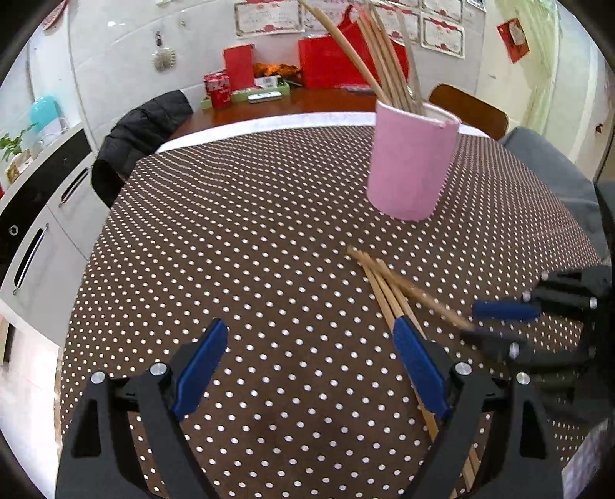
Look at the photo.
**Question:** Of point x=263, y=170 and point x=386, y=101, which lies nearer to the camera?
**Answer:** point x=386, y=101

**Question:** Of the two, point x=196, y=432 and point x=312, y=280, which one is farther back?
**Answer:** point x=312, y=280

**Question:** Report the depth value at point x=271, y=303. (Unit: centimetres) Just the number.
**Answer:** 17.4

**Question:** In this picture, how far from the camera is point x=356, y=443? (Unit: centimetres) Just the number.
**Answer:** 10.8

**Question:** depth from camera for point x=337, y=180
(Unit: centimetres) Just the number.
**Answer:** 27.0

